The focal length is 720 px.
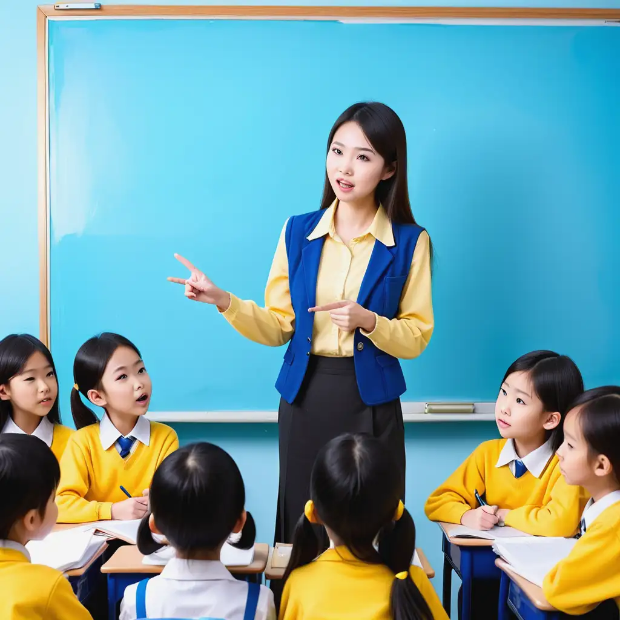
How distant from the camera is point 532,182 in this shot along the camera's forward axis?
2701mm

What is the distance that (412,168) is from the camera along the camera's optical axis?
2.68 m

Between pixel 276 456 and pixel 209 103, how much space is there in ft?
4.44

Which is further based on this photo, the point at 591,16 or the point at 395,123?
the point at 591,16

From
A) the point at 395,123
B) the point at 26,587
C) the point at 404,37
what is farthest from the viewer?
the point at 404,37

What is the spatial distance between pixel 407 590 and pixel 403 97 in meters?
1.91

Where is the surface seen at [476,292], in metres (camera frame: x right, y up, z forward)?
(0.63, 0.07, 2.71)

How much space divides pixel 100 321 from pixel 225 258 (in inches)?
20.7

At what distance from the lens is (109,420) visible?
6.93ft

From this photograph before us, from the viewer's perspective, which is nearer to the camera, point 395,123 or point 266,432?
point 395,123

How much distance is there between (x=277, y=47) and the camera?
264 cm

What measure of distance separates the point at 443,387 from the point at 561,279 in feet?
1.97

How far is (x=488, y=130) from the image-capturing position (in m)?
2.68

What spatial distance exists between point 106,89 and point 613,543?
2.22 meters

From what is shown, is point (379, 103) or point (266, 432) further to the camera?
point (266, 432)

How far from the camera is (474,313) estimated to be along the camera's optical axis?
8.91ft

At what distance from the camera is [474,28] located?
265cm

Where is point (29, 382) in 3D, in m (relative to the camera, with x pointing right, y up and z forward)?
(-0.83, -0.21, 2.13)

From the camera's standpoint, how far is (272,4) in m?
2.65

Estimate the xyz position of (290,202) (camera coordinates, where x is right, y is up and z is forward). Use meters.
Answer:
(-0.07, 0.40, 2.69)

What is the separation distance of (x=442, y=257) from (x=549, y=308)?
45 centimetres

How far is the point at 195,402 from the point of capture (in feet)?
8.91

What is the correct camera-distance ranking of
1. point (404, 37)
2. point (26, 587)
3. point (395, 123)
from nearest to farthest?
point (26, 587), point (395, 123), point (404, 37)
